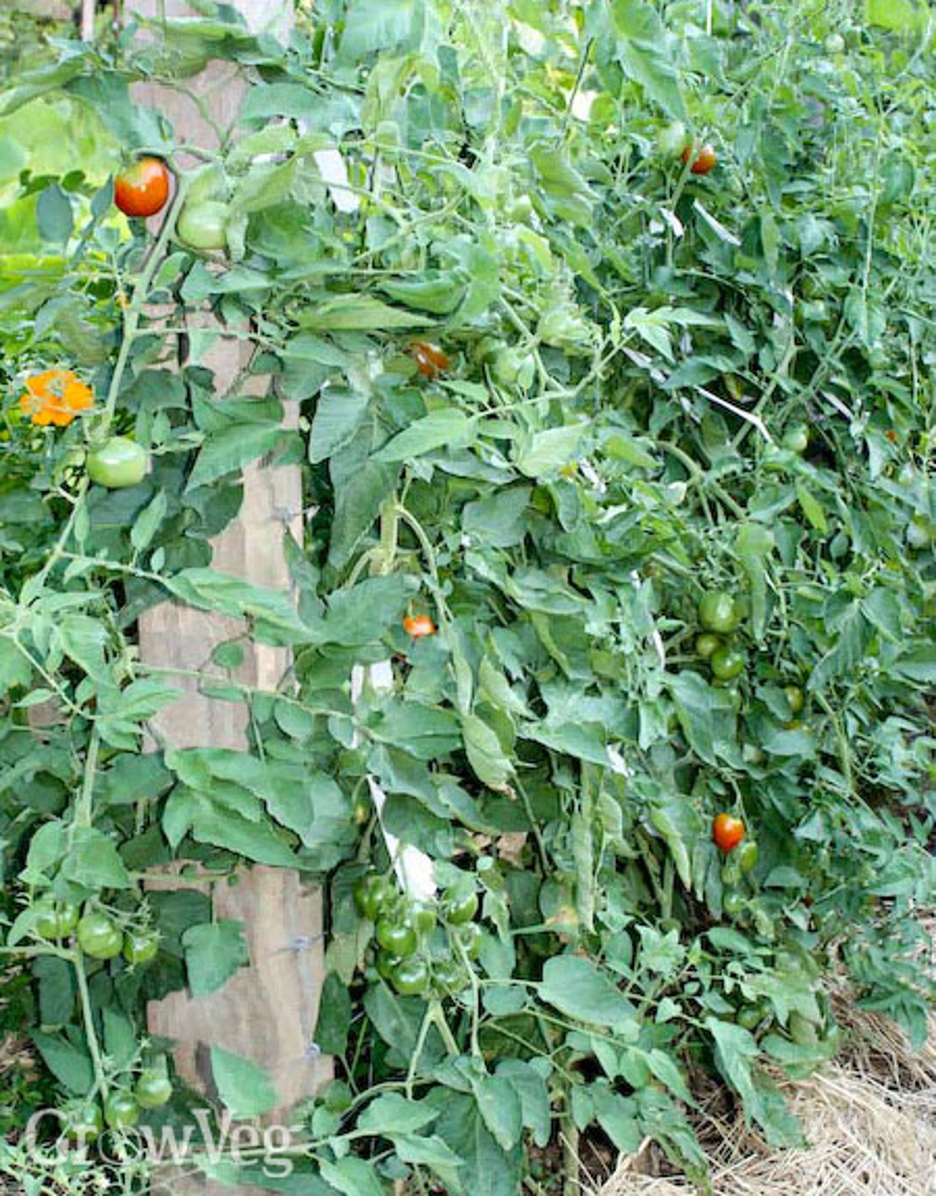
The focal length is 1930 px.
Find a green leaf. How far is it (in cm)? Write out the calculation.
Position in the image: (356, 317)
Endpoints: (300, 315), (431, 321)
Apparent span = sqrt((431 - 300)^2 + (321 - 315)^2) = 131 px
Actual span ≈ 8.0 cm
Distance = focal length * actual span / apparent span = 1930 * 8.0 / 131 = 117.9 cm
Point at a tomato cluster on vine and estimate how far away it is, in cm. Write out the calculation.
Position in the image: (421, 937)
Endpoints: (354, 889), (466, 970)
Apparent span = sqrt((466 - 354)^2 + (970 - 889)^2) = 138 px
Actual span ≈ 9.3 cm
Distance = focal length * actual span / apparent span = 1930 * 9.3 / 138 = 130.1 cm
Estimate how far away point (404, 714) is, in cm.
124.8
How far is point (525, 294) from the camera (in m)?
1.36
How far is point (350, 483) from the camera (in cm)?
121.4
